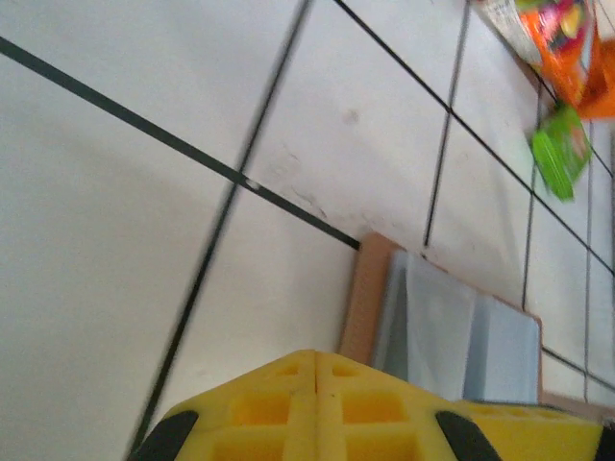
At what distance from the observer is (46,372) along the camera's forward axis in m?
0.092

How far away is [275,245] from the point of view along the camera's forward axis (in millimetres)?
134

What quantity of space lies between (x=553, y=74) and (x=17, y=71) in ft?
0.962

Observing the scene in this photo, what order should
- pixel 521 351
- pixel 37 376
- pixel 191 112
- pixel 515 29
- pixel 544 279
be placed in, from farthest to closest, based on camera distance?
pixel 544 279 → pixel 515 29 → pixel 521 351 → pixel 191 112 → pixel 37 376

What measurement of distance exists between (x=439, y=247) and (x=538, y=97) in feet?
0.597

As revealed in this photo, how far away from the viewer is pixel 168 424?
0.061 metres

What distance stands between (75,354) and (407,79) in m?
0.182

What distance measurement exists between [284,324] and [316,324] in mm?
14

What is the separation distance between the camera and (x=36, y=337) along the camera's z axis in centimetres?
9.1

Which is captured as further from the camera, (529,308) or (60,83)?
(529,308)

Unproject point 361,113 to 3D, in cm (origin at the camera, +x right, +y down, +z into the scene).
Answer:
(2.5, -5.3, 16.8)

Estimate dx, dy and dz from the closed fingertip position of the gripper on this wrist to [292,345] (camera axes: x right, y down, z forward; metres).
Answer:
(-0.006, 0.005, 0.040)

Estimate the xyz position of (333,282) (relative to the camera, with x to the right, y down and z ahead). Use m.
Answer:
(0.011, 0.019, 0.148)

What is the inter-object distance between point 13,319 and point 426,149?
178 mm

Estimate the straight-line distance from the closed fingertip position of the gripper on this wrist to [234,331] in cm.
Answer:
3.7

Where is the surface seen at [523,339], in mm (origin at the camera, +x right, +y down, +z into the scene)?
(121, 60, 210)

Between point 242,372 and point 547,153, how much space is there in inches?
9.81

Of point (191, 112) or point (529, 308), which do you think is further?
point (529, 308)

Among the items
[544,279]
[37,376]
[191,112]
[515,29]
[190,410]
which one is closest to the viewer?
[190,410]

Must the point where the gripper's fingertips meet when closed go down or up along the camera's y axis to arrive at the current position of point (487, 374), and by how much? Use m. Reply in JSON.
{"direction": "down", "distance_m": 0.035}

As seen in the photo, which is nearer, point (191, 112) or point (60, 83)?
point (60, 83)

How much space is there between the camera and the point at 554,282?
264 millimetres

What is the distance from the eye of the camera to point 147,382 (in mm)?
105

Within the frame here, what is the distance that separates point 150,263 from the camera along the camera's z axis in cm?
10.9

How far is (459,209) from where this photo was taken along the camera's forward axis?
0.671 ft

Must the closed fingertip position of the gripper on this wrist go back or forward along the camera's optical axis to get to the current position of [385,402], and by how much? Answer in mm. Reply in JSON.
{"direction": "back", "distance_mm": 23}

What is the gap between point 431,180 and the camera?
7.60 inches
